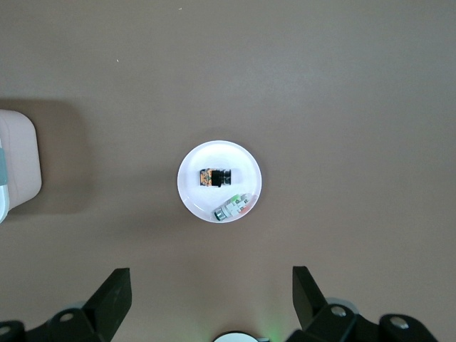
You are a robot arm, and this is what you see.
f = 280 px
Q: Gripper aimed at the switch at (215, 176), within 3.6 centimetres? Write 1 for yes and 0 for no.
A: 1
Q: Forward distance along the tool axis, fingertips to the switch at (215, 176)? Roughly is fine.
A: About 0.43 metres along the axis.
